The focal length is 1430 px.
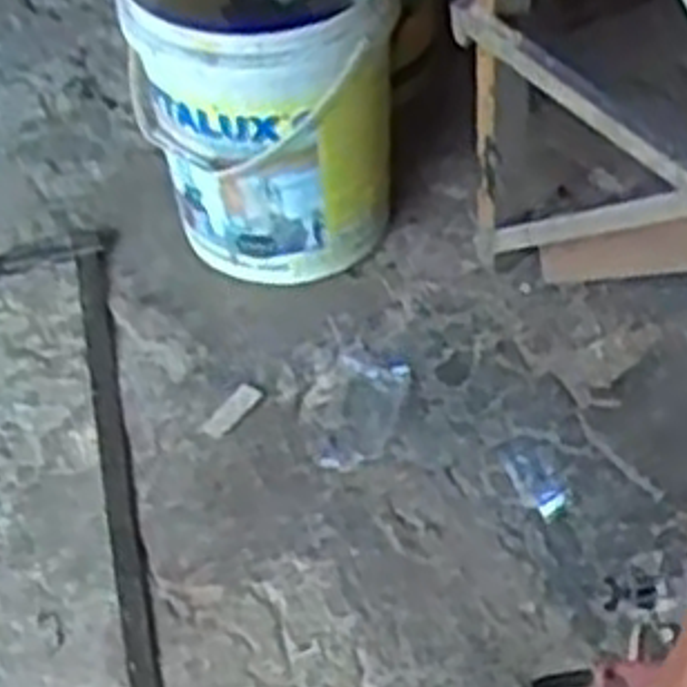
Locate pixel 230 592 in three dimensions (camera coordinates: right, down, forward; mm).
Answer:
(-117, 259, 1488)

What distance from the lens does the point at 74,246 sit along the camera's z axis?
6.081ft

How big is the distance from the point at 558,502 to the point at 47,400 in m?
0.60

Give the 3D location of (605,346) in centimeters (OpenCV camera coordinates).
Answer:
(30.7, 0.3, 166.4)

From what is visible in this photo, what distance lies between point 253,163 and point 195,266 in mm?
218

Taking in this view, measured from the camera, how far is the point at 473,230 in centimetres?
185.8

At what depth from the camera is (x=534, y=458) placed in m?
1.56

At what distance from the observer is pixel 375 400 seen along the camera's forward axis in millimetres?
1644

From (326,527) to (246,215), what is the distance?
395 millimetres

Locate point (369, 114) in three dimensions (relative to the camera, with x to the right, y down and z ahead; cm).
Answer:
(3.1, -25.8, 167.2)

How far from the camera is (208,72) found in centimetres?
155.2

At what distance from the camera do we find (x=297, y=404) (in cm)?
164.7

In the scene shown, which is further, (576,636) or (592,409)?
(592,409)

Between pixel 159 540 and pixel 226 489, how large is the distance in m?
0.09

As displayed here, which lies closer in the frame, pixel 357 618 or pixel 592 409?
pixel 357 618

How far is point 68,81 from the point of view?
2118 millimetres

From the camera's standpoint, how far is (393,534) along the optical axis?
4.974 feet

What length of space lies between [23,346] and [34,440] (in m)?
0.14

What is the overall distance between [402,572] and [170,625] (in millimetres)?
243

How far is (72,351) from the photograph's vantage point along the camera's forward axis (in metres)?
1.73
